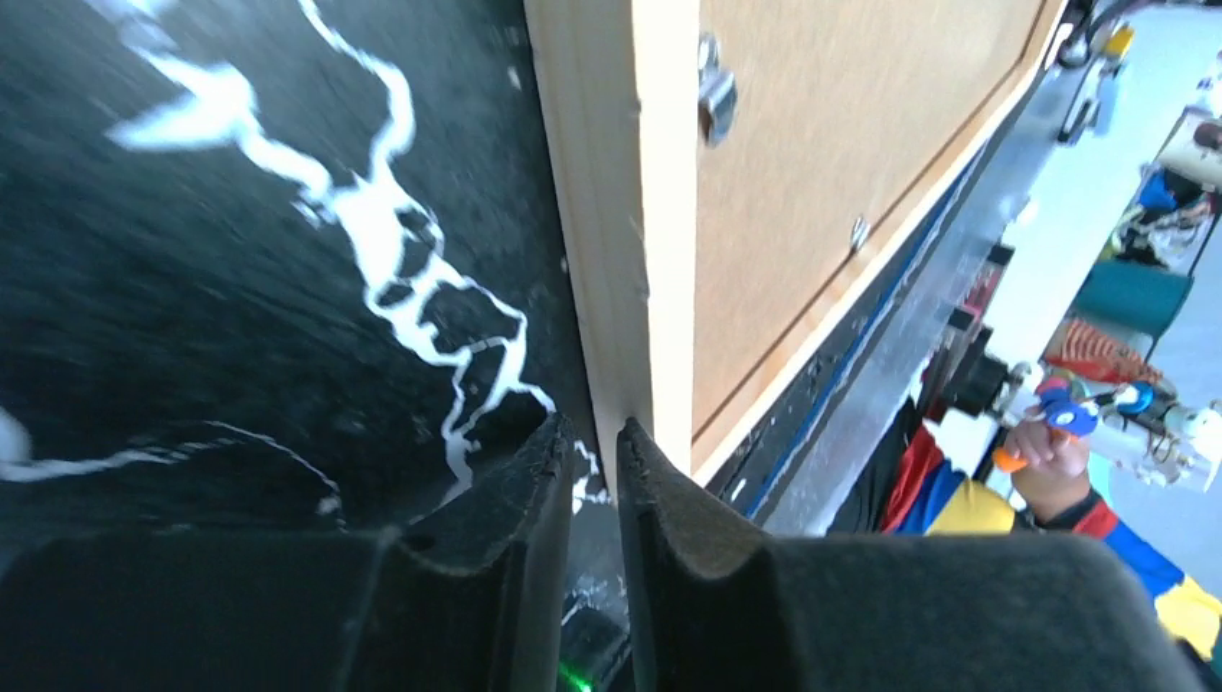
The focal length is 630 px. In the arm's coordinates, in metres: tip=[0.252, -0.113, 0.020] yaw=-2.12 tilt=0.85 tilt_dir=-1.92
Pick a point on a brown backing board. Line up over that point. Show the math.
Brown backing board: at (884, 82)
Going straight down, the gripper lands at: (570, 412)
Offset right in the image: about 0.148 m
Offset up in the image: about 0.044 m
Image right, in the arm's axes = (cos(yaw), sin(yaw)) = (cos(-2.12), sin(-2.12)) = (-0.522, -0.853)
Image up, in the arm's axes = (-sin(yaw), cos(yaw)) = (0.853, -0.522)
Move = offset right * image right + offset up * image up = 0.148 * (-0.522, -0.853) + 0.044 * (0.853, -0.522) = (-0.040, -0.149) m
Goal = tip + move = (0.252, -0.113) + (-0.040, -0.149) = (0.212, -0.262) m
Length of the move = sqrt((-0.040)^2 + (-0.149)^2) = 0.154 m
Lined up already (within 0.02 m)? 0.154 >= 0.02, so no
